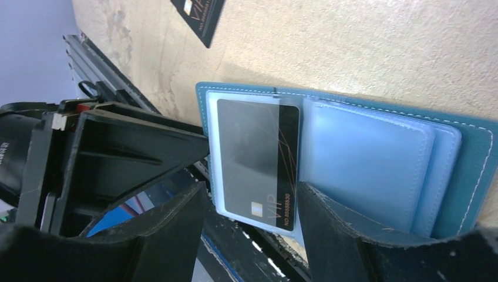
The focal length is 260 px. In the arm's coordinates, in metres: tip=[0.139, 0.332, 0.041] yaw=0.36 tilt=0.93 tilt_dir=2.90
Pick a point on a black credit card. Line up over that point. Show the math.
Black credit card: pixel (252, 159)
Where the gripper would land: (273, 179)
Offset right in the picture: about -0.015 m
Offset up in the picture: about 0.010 m
Picture right, in the arm's axes = (cos(yaw), sin(yaw)) = (cos(0.36), sin(0.36)) = (0.936, 0.352)
Picture up, in the arm's axes = (-sin(yaw), cos(yaw)) = (-0.352, 0.936)
Move = offset right * picture right + offset up * picture up = -0.015 * (0.936, 0.352) + 0.010 * (-0.352, 0.936) = (-0.018, 0.004) m
New position = tip + move = (0.139, 0.332) + (-0.018, 0.004) = (0.121, 0.336) m
Distance to move = sqrt((-0.018)^2 + 0.004^2) = 0.018 m
Lined up to begin with (within 0.02 m)? 0.018 < 0.02, so yes
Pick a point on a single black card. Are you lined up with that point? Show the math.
Single black card: pixel (200, 17)
Where the gripper would land: (273, 179)
Offset right in the picture: about -0.084 m
Offset up in the picture: about 0.099 m
Picture right, in the arm's axes = (cos(yaw), sin(yaw)) = (cos(0.36), sin(0.36)) = (0.936, 0.352)
Picture up, in the arm's axes = (-sin(yaw), cos(yaw)) = (-0.352, 0.936)
Move = offset right * picture right + offset up * picture up = -0.084 * (0.936, 0.352) + 0.099 * (-0.352, 0.936) = (-0.113, 0.063) m
New position = tip + move = (0.139, 0.332) + (-0.113, 0.063) = (0.026, 0.395) m
Distance to move = sqrt((-0.113)^2 + 0.063^2) = 0.129 m
Lined up (within 0.02 m)? 0.129 >= 0.02, so no
